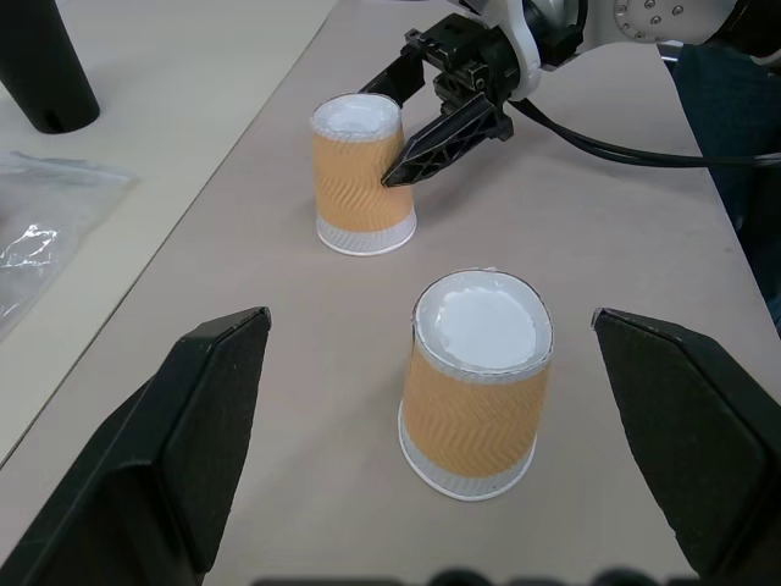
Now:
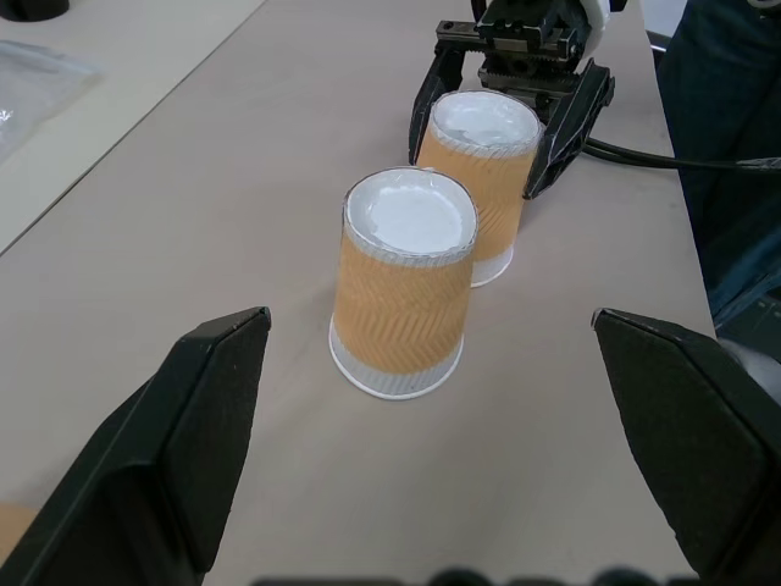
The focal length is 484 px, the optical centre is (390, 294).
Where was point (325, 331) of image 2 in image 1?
[393, 430]
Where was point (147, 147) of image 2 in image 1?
[188, 249]
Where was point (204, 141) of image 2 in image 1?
[243, 235]
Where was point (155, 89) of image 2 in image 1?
[189, 187]
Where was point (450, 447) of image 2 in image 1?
[544, 548]
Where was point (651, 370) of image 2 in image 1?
on the gripper
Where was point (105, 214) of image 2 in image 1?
[158, 325]
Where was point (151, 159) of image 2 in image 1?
[195, 261]
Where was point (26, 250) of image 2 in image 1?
[87, 373]
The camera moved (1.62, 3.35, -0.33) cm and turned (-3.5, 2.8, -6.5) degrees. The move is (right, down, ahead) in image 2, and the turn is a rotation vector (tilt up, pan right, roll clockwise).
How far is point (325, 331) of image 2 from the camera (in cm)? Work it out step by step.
Match in image 1: (393, 430)
Lens distortion: small
Without the rotation = (393, 430) rotated by (3.5, -2.8, 6.5) degrees = (356, 397)
Shift in y = 397 - 331 = 66 px
Pixels from centre = 397 - 294 = 103 px
Depth = (focal length * move down - pixels from centre * move ahead) / shift = (484 * 3.35 - 103 * (-0.33)) / 66 = (1621.4 - (-33.99)) / 66 = 1655.39 / 66 = 25.1 cm
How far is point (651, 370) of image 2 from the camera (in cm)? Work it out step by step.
Match in image 1: it moves with the camera, so can't triangulate
Estimated depth ≈ 8.2 cm
